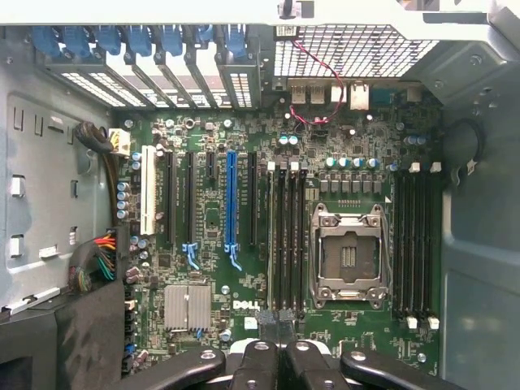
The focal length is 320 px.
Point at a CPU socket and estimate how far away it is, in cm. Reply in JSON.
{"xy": [347, 270], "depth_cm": 31.4}
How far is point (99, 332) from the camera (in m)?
0.25
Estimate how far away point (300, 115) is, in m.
0.32
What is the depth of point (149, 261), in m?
0.32
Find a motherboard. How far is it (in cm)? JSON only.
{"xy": [262, 211], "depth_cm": 31.9}
